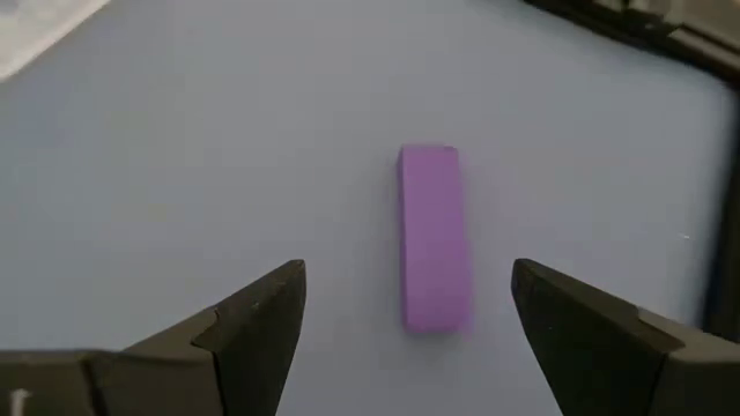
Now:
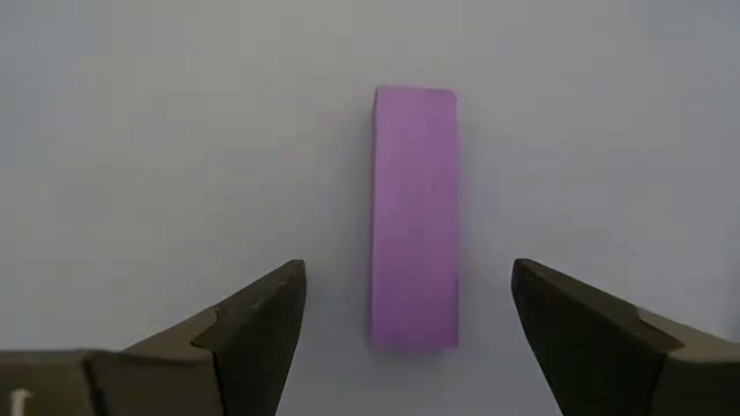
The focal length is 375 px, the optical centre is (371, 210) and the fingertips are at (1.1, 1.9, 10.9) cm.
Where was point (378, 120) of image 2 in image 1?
[404, 170]
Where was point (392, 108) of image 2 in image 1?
[416, 159]
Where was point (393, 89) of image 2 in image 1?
[415, 148]
